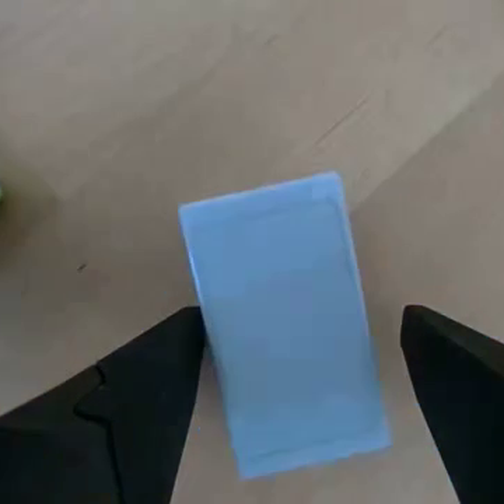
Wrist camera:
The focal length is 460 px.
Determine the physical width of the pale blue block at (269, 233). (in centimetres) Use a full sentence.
The breadth of the pale blue block at (269, 233) is about 3.4 cm.

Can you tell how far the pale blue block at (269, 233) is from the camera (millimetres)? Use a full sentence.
The range from the camera to the pale blue block at (269, 233) is 96 mm.

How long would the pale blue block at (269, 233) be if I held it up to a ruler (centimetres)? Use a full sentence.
In real life, the pale blue block at (269, 233) is about 6.2 cm long.

